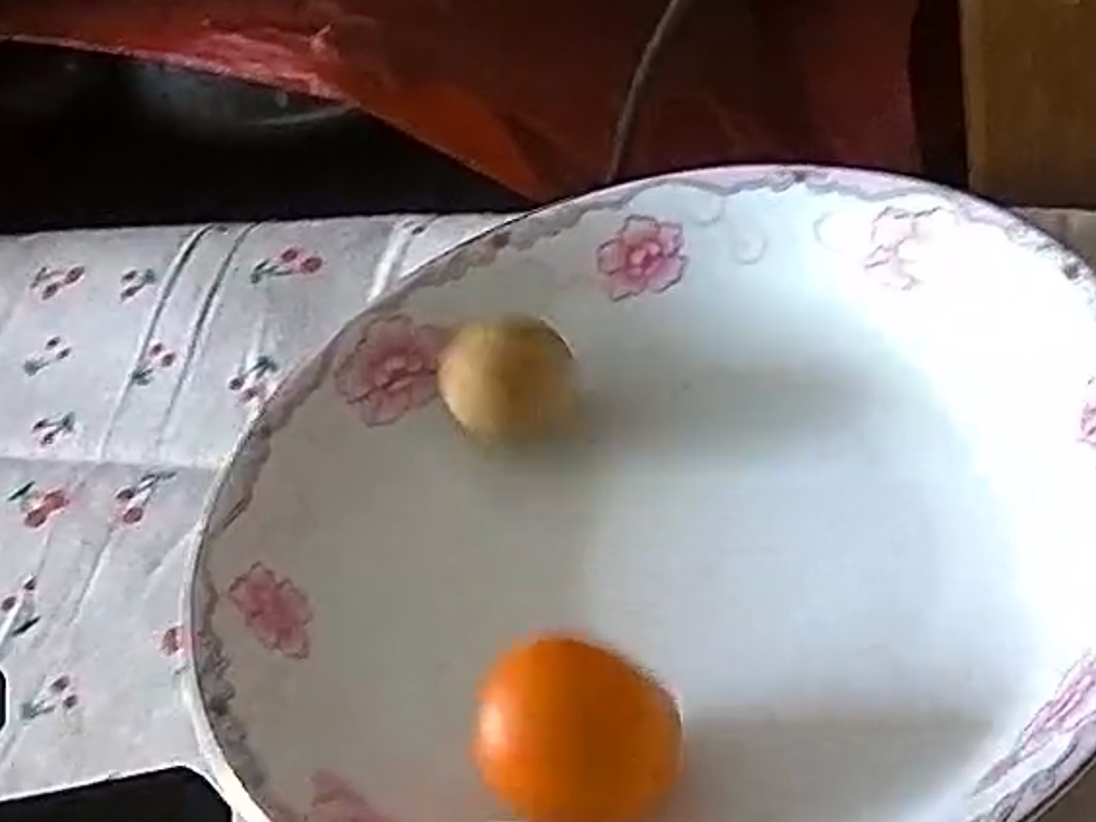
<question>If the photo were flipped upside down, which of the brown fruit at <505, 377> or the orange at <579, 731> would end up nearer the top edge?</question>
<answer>The orange.</answer>
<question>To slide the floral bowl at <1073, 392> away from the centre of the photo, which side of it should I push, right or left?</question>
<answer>Left.</answer>
